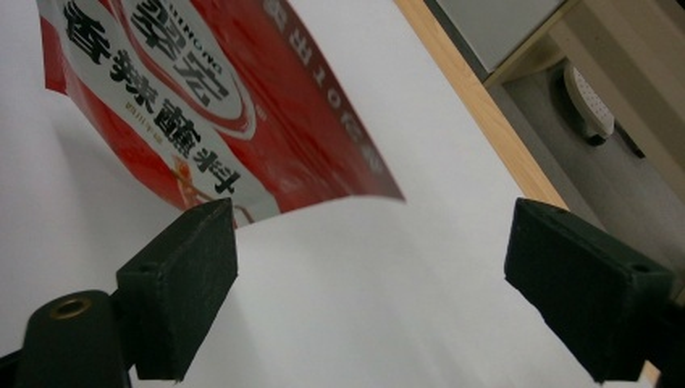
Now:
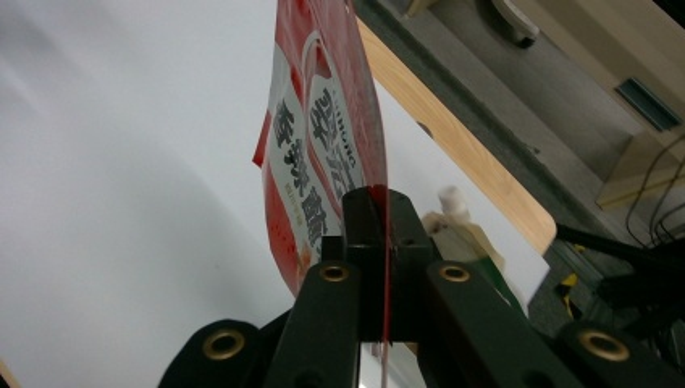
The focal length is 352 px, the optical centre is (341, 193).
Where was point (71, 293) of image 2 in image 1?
out of view
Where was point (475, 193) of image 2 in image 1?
hidden
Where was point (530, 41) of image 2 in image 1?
[601, 139]
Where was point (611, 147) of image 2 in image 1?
[675, 272]
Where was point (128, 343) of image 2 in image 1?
out of view
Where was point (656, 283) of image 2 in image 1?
out of view
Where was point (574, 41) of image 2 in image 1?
[666, 155]
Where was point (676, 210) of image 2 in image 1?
out of view
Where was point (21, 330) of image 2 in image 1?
out of view
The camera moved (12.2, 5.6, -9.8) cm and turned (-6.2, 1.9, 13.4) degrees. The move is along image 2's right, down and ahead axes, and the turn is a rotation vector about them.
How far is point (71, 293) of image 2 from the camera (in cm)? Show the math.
In image 1: out of view, so can't triangulate
Depth by eye ~ 30.4 cm
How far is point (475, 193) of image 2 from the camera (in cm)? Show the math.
In image 1: hidden, so can't triangulate
Depth by eye ~ 48.5 cm
